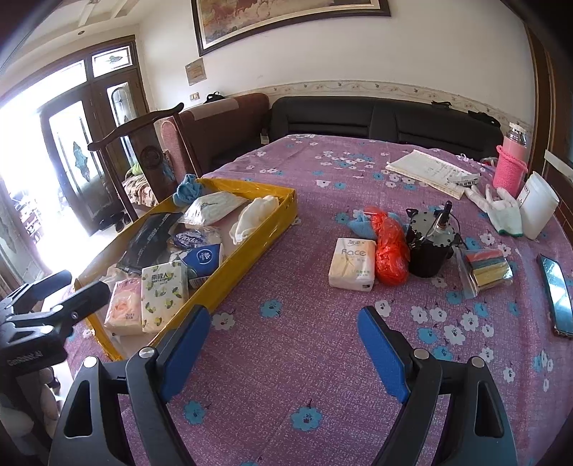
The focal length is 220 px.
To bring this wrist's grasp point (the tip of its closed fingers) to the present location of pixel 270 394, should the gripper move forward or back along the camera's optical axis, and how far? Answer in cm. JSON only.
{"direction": "forward", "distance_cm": 2.2}

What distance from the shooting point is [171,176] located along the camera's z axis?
32.72 inches

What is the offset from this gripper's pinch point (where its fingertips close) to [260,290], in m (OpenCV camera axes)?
(-0.026, 0.010, 0.109)

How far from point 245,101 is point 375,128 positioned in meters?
1.029

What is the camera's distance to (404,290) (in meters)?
0.205

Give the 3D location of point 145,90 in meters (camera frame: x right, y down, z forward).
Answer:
(-2.037, -2.336, 2.148)

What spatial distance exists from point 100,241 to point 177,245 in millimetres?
2598

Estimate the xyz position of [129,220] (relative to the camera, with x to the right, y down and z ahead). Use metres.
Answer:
(-1.832, -0.326, 2.152)

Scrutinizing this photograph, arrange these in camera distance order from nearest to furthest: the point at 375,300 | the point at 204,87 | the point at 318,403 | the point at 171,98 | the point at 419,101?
1. the point at 318,403
2. the point at 375,300
3. the point at 419,101
4. the point at 204,87
5. the point at 171,98

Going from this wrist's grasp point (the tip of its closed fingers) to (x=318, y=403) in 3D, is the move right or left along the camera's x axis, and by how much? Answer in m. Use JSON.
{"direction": "right", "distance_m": 0.027}

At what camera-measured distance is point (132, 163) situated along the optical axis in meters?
2.446

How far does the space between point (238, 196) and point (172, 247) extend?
0.153 meters

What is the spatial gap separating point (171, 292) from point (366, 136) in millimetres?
1492

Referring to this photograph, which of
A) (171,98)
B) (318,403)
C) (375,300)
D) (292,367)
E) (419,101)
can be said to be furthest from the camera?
(171,98)

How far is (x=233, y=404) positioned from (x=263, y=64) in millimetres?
2213

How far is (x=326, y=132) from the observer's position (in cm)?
140.1

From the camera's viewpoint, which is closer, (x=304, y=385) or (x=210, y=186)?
(x=304, y=385)

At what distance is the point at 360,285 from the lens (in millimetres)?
211

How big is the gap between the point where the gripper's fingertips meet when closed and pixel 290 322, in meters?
0.083

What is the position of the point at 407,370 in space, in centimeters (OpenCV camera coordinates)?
(4.4, 4.4, 6.0)

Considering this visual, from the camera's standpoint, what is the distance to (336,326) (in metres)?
0.193

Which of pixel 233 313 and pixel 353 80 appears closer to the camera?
pixel 233 313

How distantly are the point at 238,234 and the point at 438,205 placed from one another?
0.338 m

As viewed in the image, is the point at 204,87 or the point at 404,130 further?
the point at 204,87

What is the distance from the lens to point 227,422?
13.3 centimetres

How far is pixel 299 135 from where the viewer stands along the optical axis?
71.0 centimetres

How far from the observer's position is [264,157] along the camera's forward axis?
55.8 centimetres
